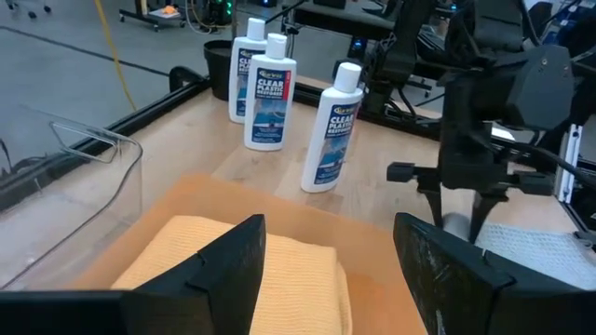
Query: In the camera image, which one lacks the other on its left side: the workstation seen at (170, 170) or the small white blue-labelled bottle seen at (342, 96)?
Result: the workstation
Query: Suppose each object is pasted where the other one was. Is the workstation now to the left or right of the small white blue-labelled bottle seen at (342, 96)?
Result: right
